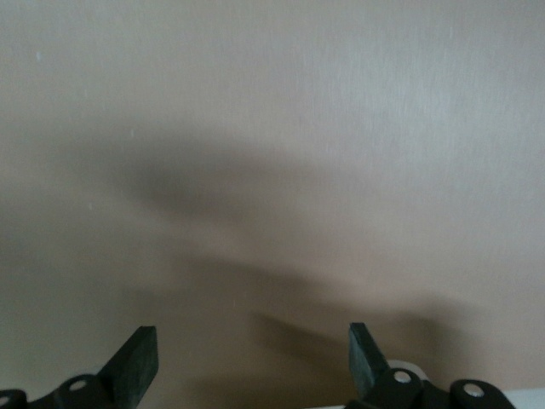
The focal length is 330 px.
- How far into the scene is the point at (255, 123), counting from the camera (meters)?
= 0.179
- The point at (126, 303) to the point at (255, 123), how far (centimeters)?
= 14.1
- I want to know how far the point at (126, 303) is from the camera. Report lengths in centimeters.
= 21.1
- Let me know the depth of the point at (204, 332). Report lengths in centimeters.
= 21.2
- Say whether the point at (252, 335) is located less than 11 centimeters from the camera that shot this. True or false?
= false
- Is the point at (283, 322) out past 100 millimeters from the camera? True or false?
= true
